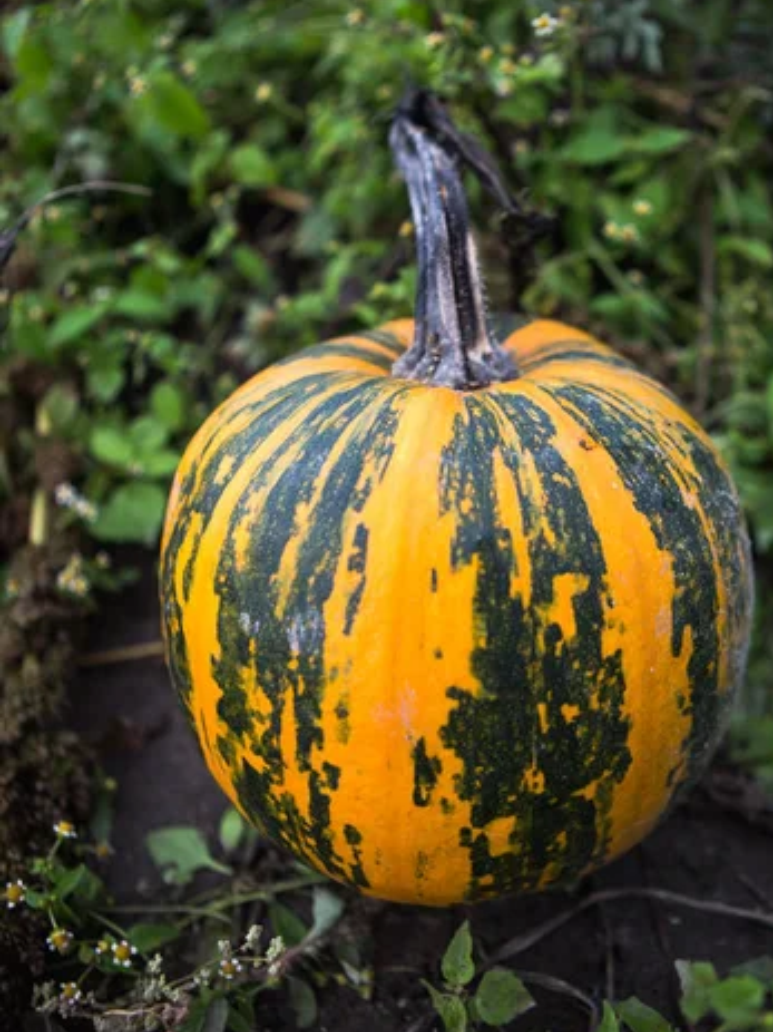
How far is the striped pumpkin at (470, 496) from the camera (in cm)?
58.1
